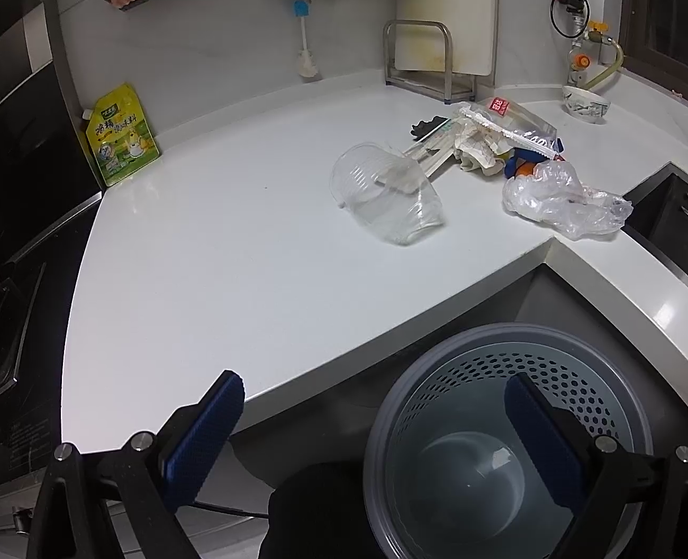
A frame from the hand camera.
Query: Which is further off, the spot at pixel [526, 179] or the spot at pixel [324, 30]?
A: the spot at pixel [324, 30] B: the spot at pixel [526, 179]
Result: A
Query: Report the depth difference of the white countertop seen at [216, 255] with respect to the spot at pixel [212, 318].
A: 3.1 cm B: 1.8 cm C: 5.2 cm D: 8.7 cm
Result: C
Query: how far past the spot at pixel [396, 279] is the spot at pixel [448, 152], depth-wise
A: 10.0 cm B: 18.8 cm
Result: A
